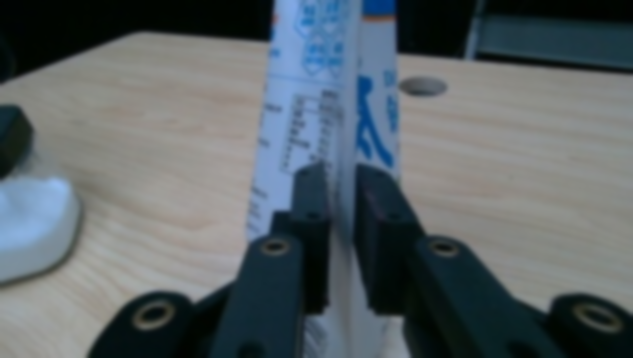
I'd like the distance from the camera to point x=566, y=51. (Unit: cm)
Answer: 129.2 cm, roughly.
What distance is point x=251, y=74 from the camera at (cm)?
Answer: The camera is 42.8 cm from point x=251, y=74.
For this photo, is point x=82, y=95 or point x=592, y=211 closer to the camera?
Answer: Point x=592, y=211 is in front.
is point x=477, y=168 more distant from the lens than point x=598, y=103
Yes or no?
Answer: no
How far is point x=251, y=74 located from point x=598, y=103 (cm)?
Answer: Close to 35.6 cm.
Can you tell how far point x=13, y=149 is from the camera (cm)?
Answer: It's roughly 18.2 cm from the lens.
